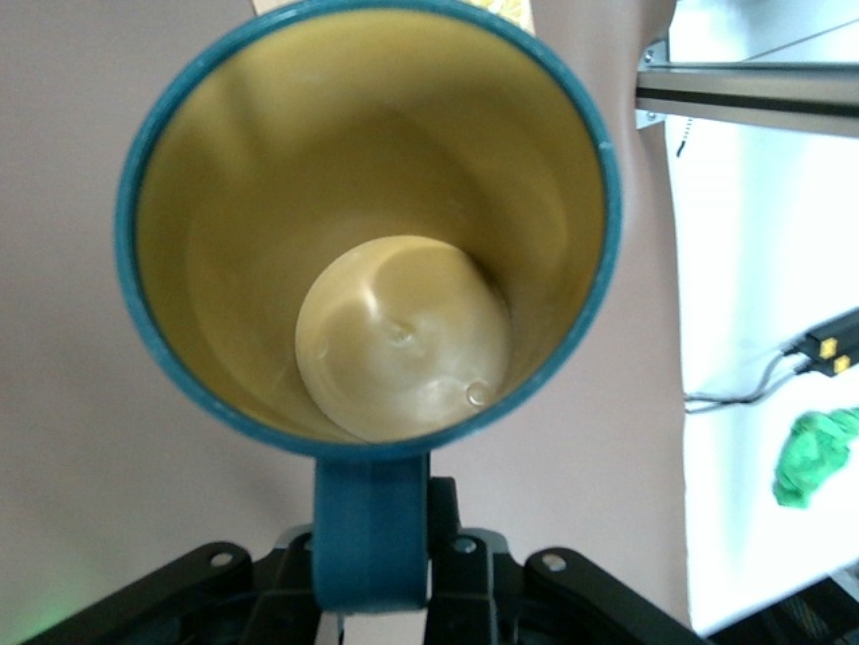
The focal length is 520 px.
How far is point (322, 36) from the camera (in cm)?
10.0
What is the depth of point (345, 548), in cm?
9.7
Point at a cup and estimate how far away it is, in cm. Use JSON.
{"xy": [369, 229], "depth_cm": 16.4}
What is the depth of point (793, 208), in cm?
70.0
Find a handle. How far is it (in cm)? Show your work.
Location: (372, 531)
Edge pixels: (313, 533), (426, 533)
Span in pixels = 426 - 313 = 113 px
Physical span ≈ 2.1 cm
Distance = focal length × physical span / span in pixels = 520 × 2.1 / 113 = 9.7 cm
